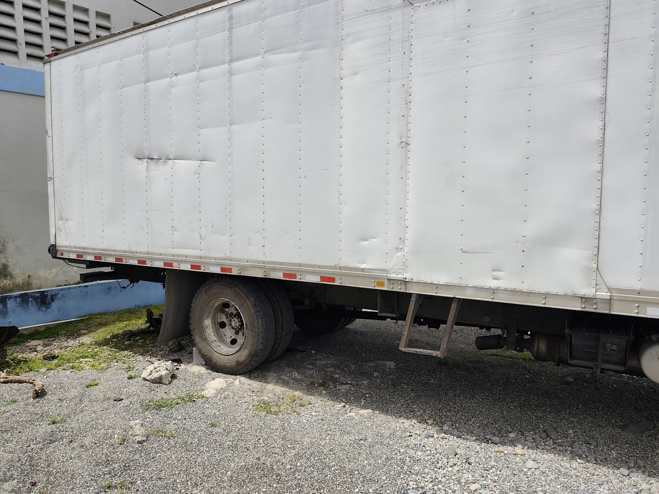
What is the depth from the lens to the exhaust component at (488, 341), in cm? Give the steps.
Edge pixels: (475, 343), (504, 341)
Physical size parallel to the image plane ≈ 27.0 cm
Apparent size = √((504 - 475)² + (343 - 341)²) = 29 px
Focal length ≈ 440 px
Distance = focal length · physical size / apparent size = 440 · 27.0 / 29 = 409.7 cm
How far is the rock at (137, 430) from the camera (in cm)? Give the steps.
Edge pixels: (138, 420), (138, 443)
Physical size parallel to the image plane ≈ 16.7 cm
Apparent size = 443 - 420 = 23 px
Distance = focal length · physical size / apparent size = 440 · 16.7 / 23 = 319.5 cm
